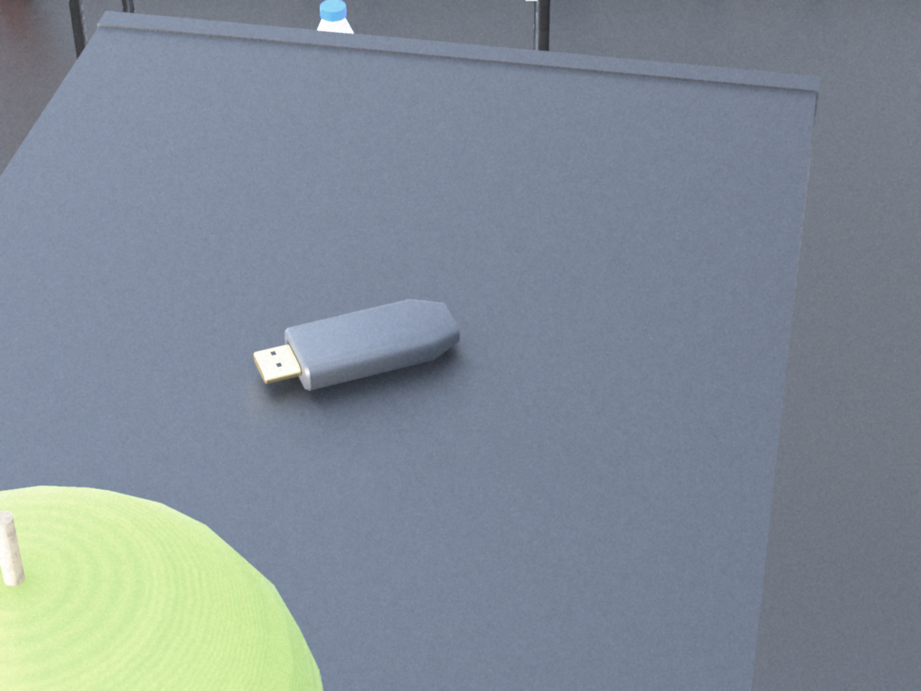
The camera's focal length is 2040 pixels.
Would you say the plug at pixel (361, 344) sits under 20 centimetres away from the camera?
Nope.

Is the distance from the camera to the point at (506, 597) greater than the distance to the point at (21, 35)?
Nope.

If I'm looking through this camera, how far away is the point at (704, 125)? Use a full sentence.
The estimated depth of the point at (704, 125) from the camera is 44.8 centimetres.

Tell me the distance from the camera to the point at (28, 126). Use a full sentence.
The camera sees the point at (28, 126) at a depth of 294.6 centimetres.

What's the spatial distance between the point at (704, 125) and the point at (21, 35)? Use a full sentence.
The actual distance between the point at (704, 125) and the point at (21, 35) is close to 283.0 centimetres.

